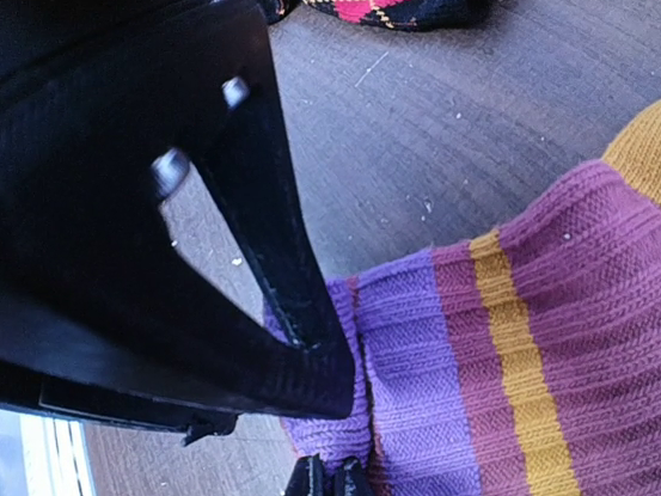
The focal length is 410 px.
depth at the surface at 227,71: 51 mm.
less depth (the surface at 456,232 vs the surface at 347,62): The surface at 456,232.
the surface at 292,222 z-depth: 69 mm.
